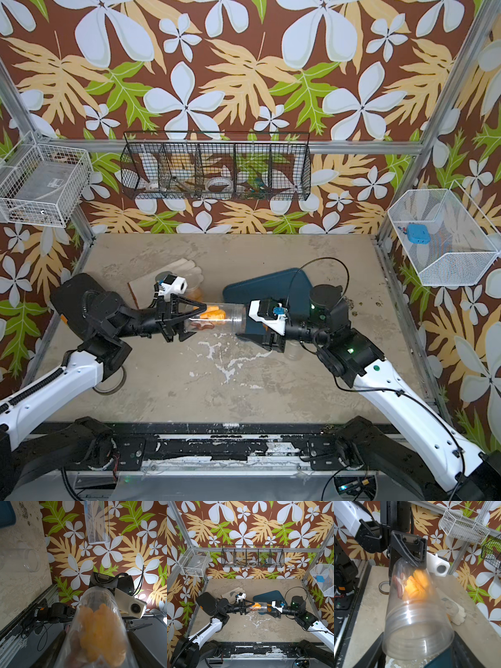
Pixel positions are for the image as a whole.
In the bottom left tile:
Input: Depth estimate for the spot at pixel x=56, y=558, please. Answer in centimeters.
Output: 72.5cm.
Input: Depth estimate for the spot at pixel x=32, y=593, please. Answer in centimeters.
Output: 49.2cm.
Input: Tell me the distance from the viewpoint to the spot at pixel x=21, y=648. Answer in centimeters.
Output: 41.2cm.
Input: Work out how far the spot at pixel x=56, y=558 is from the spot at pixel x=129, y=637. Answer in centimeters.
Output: 72.1cm.
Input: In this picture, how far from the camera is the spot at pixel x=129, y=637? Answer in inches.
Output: 3.1in.
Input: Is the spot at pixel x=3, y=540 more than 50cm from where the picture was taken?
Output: Nope.
